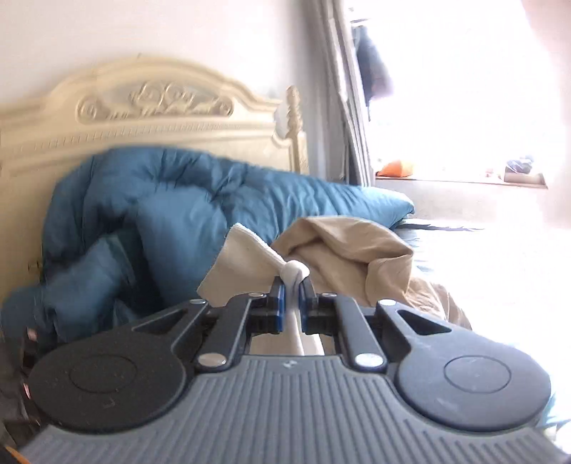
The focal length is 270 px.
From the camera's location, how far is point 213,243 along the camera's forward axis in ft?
1.90

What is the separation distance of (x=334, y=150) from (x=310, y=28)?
1113mm

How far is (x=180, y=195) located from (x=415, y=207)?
1.73 m

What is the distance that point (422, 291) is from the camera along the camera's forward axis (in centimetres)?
37.5

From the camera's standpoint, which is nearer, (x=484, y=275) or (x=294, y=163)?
(x=484, y=275)

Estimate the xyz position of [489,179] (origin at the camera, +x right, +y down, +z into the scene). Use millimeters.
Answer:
(1583, -334, 1663)

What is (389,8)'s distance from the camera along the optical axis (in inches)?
69.14

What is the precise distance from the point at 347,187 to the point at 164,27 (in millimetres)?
1165

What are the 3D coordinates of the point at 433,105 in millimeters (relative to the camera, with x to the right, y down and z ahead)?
(1432, -1161, 2199)

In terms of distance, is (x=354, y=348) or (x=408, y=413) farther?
(x=354, y=348)

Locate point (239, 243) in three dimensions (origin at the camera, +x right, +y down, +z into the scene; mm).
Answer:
(-31, 13, 162)

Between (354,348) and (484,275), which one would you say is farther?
(484,275)

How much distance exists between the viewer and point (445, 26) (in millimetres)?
1668

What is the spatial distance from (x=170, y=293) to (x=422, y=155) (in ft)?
8.61

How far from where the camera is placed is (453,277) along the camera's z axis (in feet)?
2.25

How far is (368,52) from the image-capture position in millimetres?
1972

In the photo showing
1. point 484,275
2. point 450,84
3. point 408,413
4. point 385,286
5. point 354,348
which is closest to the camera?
point 408,413

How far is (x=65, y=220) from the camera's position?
0.54m

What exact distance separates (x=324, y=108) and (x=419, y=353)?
6.967 feet

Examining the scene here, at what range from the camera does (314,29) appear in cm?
178.4

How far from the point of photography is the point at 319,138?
2013mm

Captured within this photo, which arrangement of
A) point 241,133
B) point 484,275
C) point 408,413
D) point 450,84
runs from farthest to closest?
point 450,84, point 241,133, point 484,275, point 408,413

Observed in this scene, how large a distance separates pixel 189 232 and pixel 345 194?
26.35 inches
